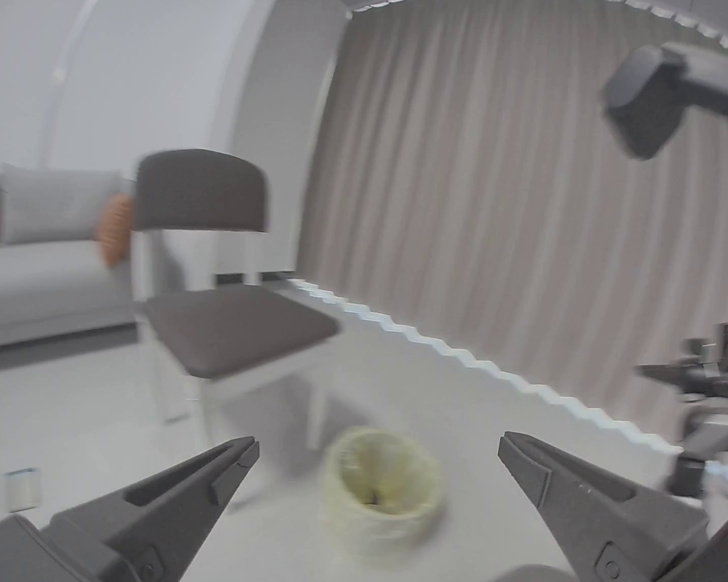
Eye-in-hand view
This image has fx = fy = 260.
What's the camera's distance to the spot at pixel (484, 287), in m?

1.542 m

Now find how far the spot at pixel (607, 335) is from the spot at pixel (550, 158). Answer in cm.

105.2 cm

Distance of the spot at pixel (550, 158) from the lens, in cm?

123.6 cm

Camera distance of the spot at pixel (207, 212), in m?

0.617 m

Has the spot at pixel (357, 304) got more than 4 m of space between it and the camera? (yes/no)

No

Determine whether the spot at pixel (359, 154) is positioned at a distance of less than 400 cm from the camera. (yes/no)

Yes

